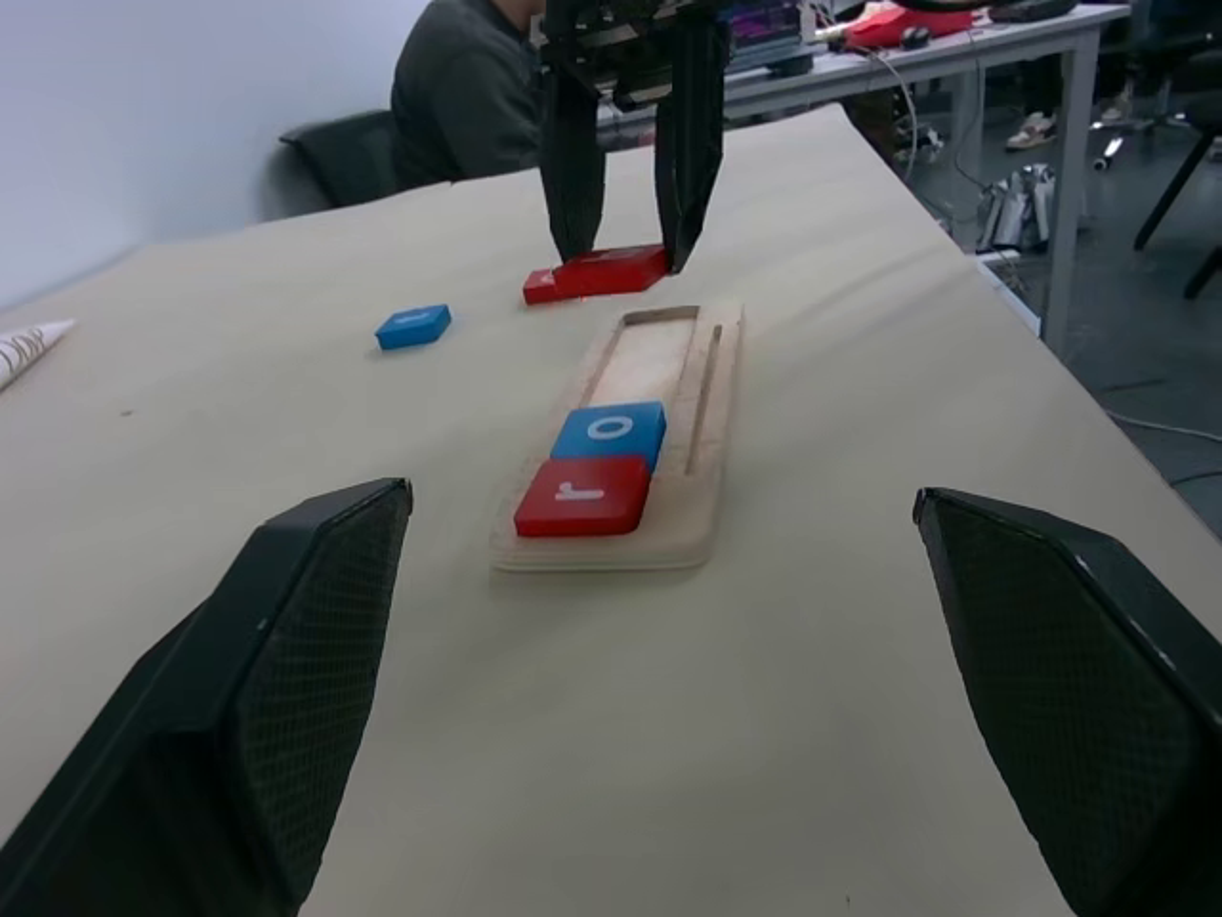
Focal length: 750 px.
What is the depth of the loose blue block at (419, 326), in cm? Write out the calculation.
Actual size ≈ 3.9 cm
Edges: (375, 335), (452, 320)
Apparent size = √((452 - 375)² + (335 - 320)²) = 78 px
Depth = focal length × actual size / apparent size = 750 × 3.9 / 78 = 37.5 cm
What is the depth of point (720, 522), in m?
0.205
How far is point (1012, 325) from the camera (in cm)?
26.9
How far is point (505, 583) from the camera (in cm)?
20.0
